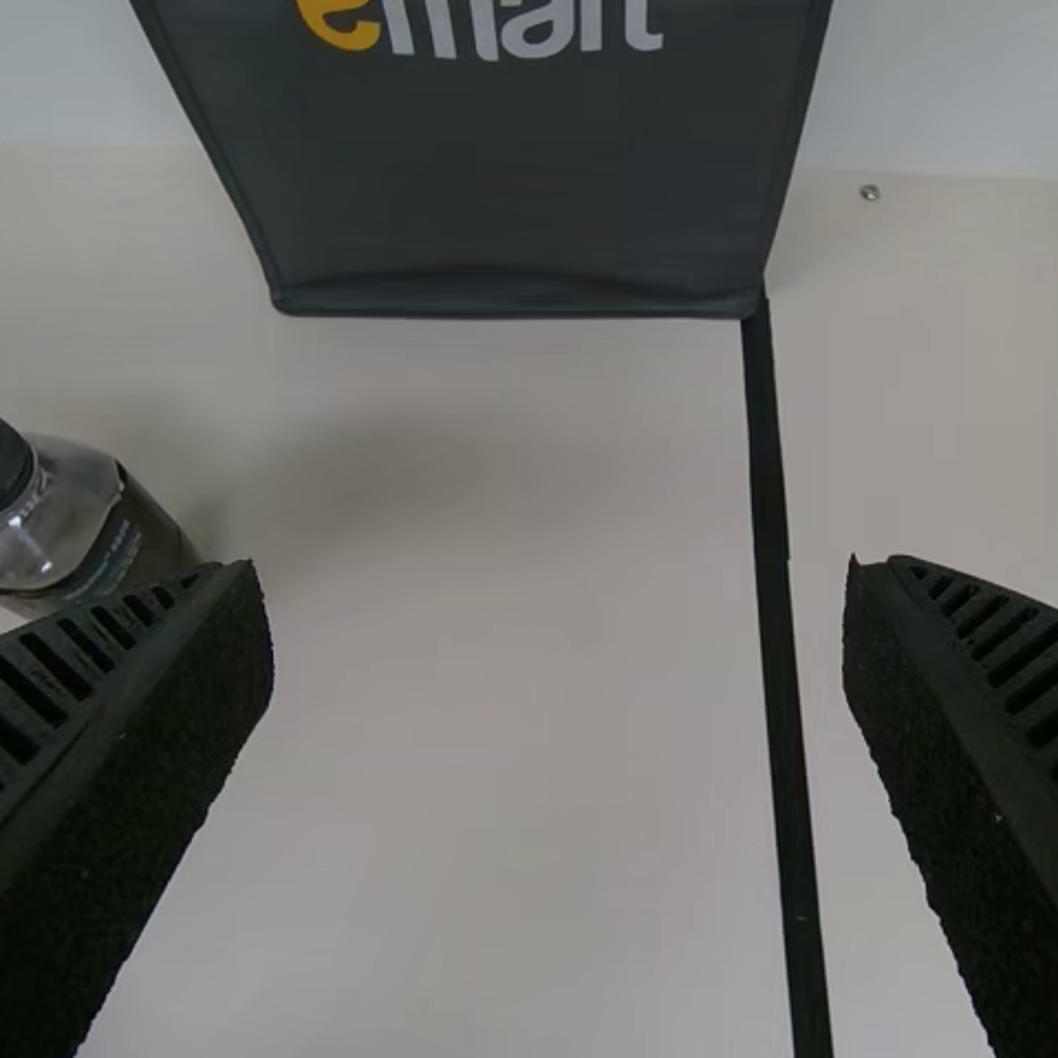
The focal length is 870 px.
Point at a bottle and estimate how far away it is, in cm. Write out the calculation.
Pixel: (36, 519)
Edges: (13, 610), (73, 444)
Span in the image = sqrt((73 - 13)^2 + (610 - 444)^2) = 177 px
Physical span: about 7.0 cm
Distance = focal length * physical span / span in the image = 870 * 7.0 / 177 = 34.4 cm
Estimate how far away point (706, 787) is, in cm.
42.1
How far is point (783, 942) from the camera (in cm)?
39.3
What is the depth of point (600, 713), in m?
0.433
